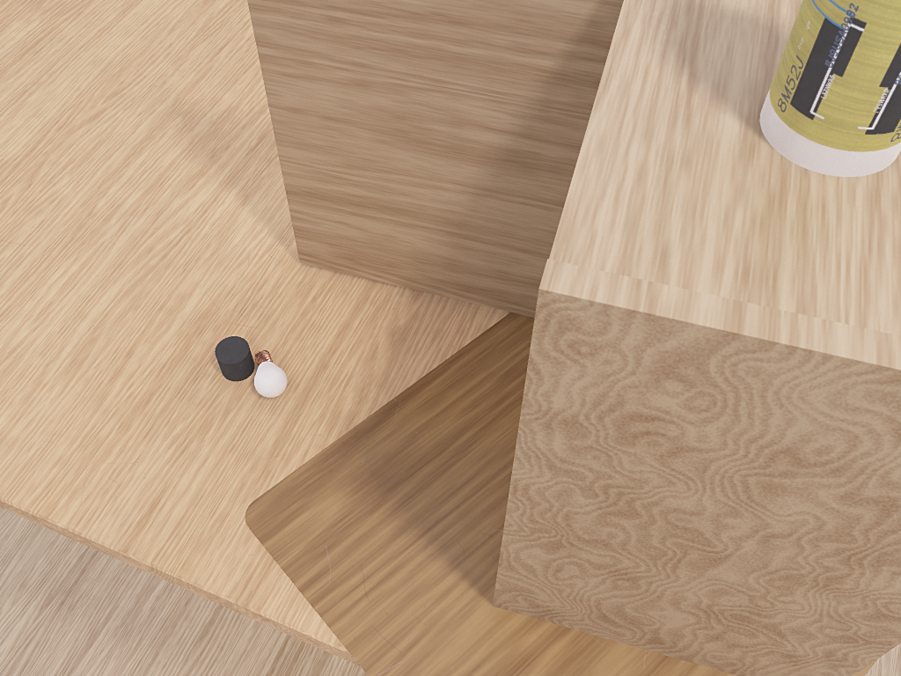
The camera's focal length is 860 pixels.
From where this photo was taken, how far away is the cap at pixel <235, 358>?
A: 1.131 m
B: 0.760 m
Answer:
B
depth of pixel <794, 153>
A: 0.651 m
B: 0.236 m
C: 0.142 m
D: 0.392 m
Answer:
D
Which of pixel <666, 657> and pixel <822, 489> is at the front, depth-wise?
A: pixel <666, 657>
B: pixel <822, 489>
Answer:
B
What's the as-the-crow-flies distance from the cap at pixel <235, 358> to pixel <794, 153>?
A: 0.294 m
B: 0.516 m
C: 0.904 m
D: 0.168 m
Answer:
B
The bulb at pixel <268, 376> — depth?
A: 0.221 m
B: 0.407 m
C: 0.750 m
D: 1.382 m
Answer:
C
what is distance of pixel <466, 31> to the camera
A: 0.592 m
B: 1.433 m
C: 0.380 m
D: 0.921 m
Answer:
A
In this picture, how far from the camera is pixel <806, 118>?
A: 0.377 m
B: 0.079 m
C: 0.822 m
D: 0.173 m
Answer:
A
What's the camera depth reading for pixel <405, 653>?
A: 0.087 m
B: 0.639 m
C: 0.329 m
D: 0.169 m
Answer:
B
